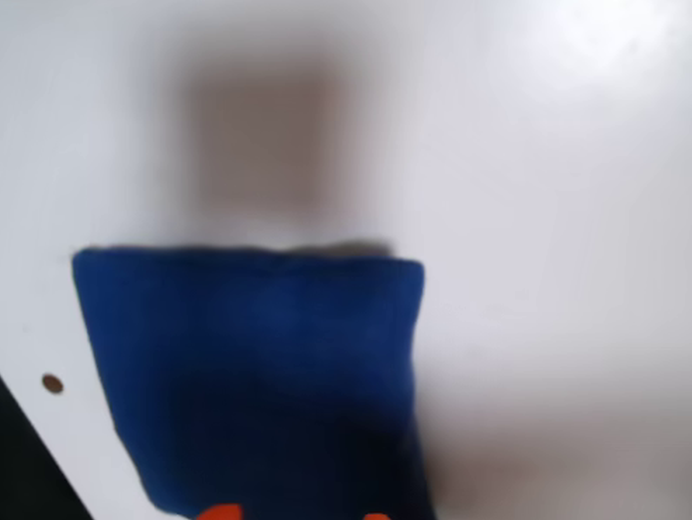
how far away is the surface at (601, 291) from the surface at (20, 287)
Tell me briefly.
Just about 191 mm.
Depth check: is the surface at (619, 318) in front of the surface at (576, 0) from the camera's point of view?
no
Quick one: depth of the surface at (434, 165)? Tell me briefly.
Roughly 132 mm.
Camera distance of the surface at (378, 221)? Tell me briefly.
It's roughly 140 mm from the lens.
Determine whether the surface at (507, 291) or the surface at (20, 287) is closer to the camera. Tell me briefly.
Looks like the surface at (507, 291).
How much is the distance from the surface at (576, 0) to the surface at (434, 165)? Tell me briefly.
Around 46 mm.
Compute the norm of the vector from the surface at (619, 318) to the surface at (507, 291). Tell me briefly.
Roughly 31 mm.
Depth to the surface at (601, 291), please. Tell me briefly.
Close to 136 mm.
